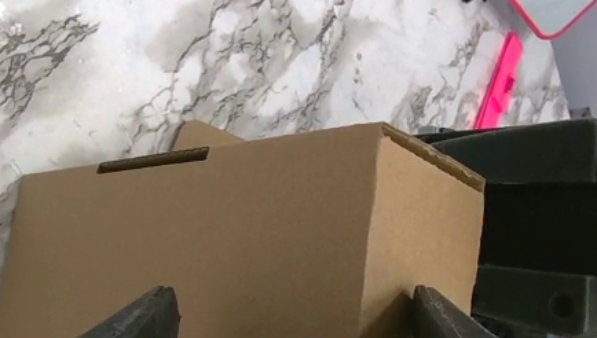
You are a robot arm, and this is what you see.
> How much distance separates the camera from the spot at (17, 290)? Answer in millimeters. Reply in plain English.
Seen from the camera, the spot at (17, 290) lies at a depth of 232 mm.
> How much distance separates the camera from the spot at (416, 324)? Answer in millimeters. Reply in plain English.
Seen from the camera, the spot at (416, 324) lies at a depth of 135 mm.
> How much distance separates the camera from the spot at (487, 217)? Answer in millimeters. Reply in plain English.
Seen from the camera, the spot at (487, 217) lies at a depth of 221 mm.
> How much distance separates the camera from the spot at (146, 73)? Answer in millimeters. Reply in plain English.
Seen from the camera, the spot at (146, 73) lies at a depth of 309 mm.
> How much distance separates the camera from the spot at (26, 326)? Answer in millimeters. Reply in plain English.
Seen from the camera, the spot at (26, 326) lies at a depth of 219 mm.
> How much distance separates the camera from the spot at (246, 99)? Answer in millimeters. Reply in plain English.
Seen from the camera, the spot at (246, 99) lies at a depth of 358 mm.
